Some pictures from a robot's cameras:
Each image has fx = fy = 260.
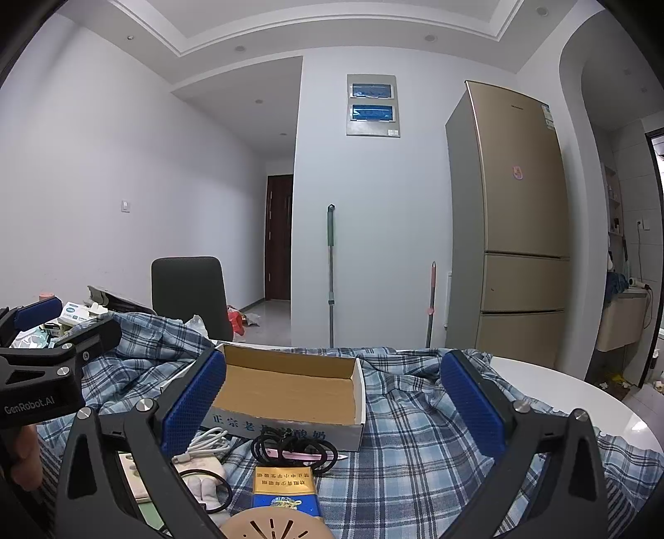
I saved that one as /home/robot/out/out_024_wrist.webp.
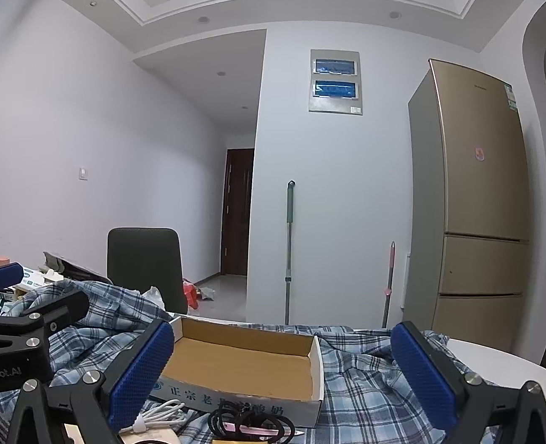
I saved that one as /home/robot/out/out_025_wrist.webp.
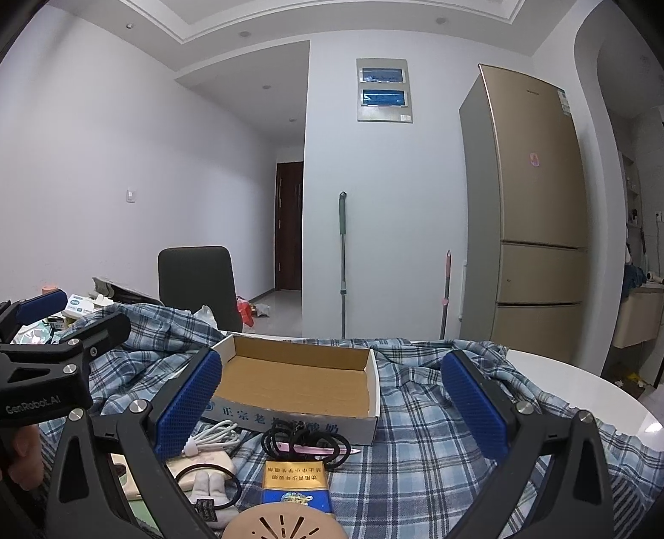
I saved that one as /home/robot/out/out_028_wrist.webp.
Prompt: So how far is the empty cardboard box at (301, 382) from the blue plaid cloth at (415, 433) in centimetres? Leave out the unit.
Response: 18

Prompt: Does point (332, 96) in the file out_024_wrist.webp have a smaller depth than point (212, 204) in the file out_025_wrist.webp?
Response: Yes.

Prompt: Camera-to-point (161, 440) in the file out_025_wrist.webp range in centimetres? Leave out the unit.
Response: 15

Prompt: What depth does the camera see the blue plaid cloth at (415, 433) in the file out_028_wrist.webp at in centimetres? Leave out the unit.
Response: 24

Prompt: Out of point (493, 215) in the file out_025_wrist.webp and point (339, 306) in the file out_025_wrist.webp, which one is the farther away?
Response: point (339, 306) in the file out_025_wrist.webp

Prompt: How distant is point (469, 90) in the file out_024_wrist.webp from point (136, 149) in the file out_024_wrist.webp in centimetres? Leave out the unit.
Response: 220

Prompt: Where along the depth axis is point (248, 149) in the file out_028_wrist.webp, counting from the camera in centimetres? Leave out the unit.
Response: 316

